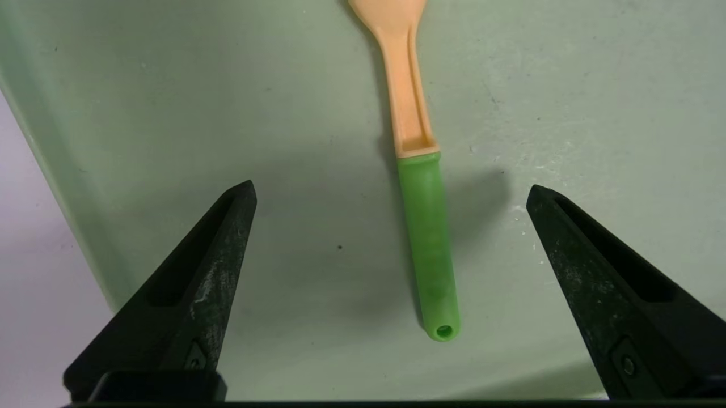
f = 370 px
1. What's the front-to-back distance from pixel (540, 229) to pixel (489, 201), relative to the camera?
around 2.2 cm
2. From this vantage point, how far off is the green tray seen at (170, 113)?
around 12.9 cm
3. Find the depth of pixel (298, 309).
around 14.6 cm
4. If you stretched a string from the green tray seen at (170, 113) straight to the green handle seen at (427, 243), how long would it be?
around 10.3 cm
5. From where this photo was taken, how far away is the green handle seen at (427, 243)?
around 13.3 cm
